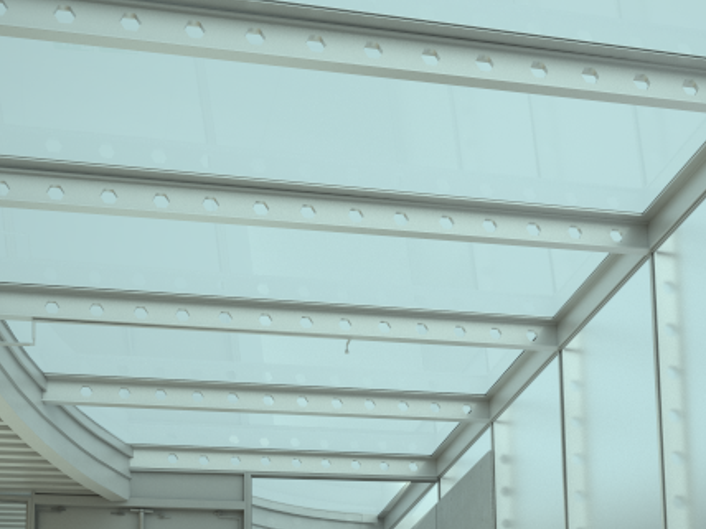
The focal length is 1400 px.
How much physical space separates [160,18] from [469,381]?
18.6 ft

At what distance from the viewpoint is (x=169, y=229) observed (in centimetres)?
985

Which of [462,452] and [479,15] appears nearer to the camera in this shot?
[479,15]

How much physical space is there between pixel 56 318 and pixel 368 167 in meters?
2.71

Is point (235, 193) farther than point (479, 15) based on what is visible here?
Yes

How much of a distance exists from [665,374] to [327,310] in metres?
2.82

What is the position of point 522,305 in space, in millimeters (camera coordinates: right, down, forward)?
(1289, 297, 11172)

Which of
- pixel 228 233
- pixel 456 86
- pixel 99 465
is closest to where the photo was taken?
pixel 456 86

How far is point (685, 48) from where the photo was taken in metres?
8.22

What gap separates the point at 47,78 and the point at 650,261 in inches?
158

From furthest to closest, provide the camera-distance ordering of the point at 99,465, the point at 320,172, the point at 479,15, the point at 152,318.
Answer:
the point at 99,465, the point at 152,318, the point at 320,172, the point at 479,15

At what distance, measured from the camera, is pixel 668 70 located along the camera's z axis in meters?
8.35

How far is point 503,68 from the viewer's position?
807 centimetres

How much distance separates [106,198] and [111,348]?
242 cm

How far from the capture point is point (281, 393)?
493 inches

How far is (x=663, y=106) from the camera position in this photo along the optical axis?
829 centimetres

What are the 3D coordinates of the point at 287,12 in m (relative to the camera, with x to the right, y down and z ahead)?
(-0.30, -1.17, 7.81)

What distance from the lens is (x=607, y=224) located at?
9920 millimetres

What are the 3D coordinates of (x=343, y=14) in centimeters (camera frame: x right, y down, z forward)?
(-2, -118, 784)

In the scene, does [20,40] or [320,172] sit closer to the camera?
[20,40]

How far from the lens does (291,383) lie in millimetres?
12441

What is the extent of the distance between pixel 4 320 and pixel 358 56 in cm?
433

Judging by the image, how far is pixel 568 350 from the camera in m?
11.2
